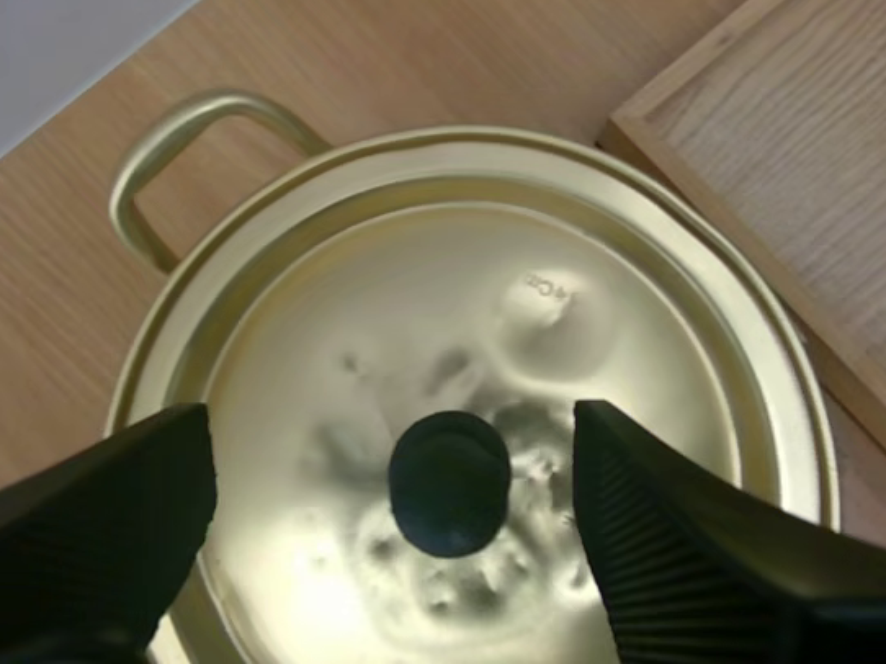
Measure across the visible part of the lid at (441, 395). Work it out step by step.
Physical size ≈ 16.5 cm
Opposite edges: (118, 395), (818, 395)
Apparent size = 818 - 118 = 700 px
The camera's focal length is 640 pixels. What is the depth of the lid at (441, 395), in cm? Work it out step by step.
Distance from the camera = focal length · physical size / apparent size = 640 · 16.5 / 700 = 15.1 cm
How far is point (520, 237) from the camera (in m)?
0.160
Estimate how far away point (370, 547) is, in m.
0.144
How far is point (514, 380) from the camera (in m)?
0.151
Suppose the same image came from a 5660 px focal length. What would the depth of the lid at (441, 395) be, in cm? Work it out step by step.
Distance from the camera = focal length · physical size / apparent size = 5660 · 16.5 / 700 = 133.4 cm
